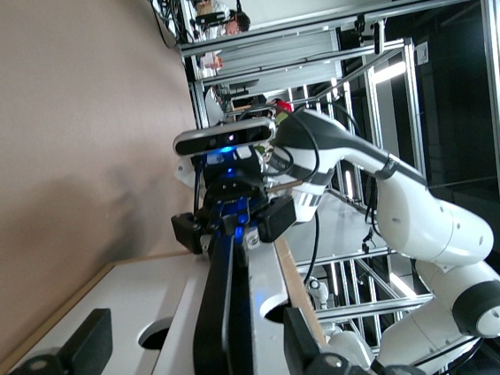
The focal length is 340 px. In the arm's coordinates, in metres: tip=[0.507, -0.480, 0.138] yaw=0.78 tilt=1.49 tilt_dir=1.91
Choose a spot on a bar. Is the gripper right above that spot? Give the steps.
Bar: at (222, 309)
Where the gripper would land: (198, 319)
Gap right in the image ≈ -0.005 m, ignoring height (the point only appears right of the landing spot because of the viewpoint)
Gap up in the image ≈ -0.001 m
Image right, in the arm's axes = (cos(yaw), sin(yaw)) = (cos(0.78), sin(0.78)) = (0.711, 0.703)
Image up, in the arm's axes = (-sin(yaw), cos(yaw)) = (-0.703, 0.711)
Move = gap right × image right + gap up × image up = -0.005 × (0.711, 0.703) + (-0.001) × (-0.703, 0.711) = (-0.003, -0.004) m
Goal = tip + move = (0.507, -0.480) + (-0.003, -0.004) = (0.504, -0.484) m
Distance to move = √((-0.003)² + (-0.004)²) = 0.005 m
Lined up (within 0.02 m)? 0.005 < 0.02, so yes
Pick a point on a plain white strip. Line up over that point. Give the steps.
Plain white strip: at (180, 336)
Where the gripper would land: (198, 319)
Gap right in the image ≈ 0.042 m, ignoring height (the point only appears left of the landing spot because of the viewpoint)
Gap up in the image ≈ 0.024 m, ignoring height (the point only appears below the landing spot because of the viewpoint)
Image right, in the arm's axes = (cos(yaw), sin(yaw)) = (cos(0.78), sin(0.78)) = (0.711, 0.703)
Image up, in the arm's axes = (-sin(yaw), cos(yaw)) = (-0.703, 0.711)
Move = gap right × image right + gap up × image up = 0.042 × (0.711, 0.703) + 0.024 × (-0.703, 0.711) = (0.013, 0.047) m
Goal = tip + move = (0.507, -0.480) + (0.013, 0.047) = (0.520, -0.433) m
Distance to move = √(0.013² + 0.047²) = 0.049 m
Lined up before moving (within 0.02 m)? 0.049 ≥ 0.02, so no
